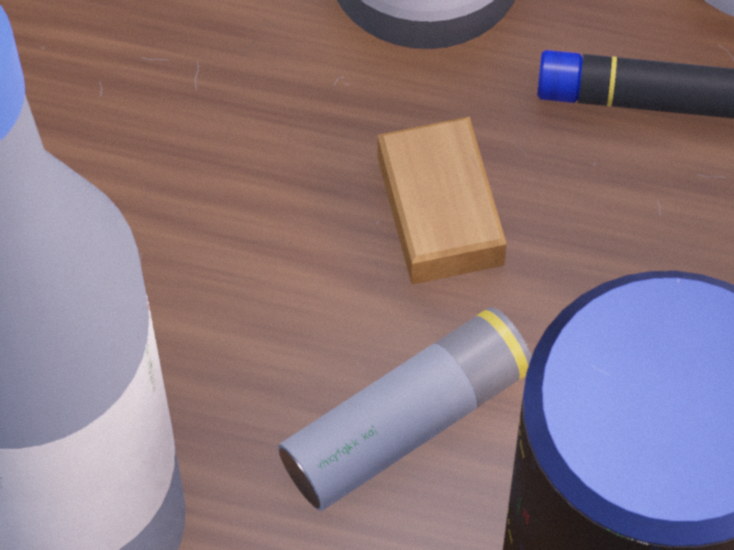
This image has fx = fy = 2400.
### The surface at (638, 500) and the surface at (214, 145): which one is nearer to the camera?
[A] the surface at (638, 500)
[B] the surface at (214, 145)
A

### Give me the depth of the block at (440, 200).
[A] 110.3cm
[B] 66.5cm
B

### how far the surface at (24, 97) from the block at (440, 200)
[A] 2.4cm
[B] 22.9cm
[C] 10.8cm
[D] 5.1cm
B

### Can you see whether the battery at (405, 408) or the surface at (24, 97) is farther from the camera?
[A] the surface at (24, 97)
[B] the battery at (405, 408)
B

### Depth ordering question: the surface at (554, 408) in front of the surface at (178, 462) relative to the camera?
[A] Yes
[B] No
A

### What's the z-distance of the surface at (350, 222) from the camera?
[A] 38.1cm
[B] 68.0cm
B

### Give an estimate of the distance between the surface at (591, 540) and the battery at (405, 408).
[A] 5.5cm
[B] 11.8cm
B

